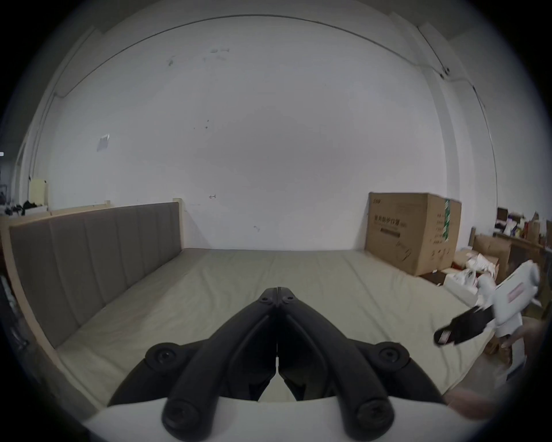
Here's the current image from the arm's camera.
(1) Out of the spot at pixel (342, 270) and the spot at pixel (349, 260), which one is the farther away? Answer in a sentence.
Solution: Between the spot at pixel (342, 270) and the spot at pixel (349, 260), the more distant from the lens is the spot at pixel (349, 260).
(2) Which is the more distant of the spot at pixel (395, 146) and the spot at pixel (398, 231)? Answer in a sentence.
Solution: Of the spot at pixel (395, 146) and the spot at pixel (398, 231), the camera is farther from the spot at pixel (395, 146).
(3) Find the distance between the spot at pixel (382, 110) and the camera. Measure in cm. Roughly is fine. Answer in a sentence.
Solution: Relative to the camera, the spot at pixel (382, 110) sits at a depth of 112 centimetres.
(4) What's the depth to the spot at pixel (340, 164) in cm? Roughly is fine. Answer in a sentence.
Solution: The spot at pixel (340, 164) is at a depth of 118 centimetres.
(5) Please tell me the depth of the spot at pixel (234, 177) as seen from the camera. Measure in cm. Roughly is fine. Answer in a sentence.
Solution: The scene depth at the spot at pixel (234, 177) is 113 centimetres.
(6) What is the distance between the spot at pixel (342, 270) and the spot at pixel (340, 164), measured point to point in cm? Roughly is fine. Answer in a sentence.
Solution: The straight-line distance between the spot at pixel (342, 270) and the spot at pixel (340, 164) is 81 centimetres.
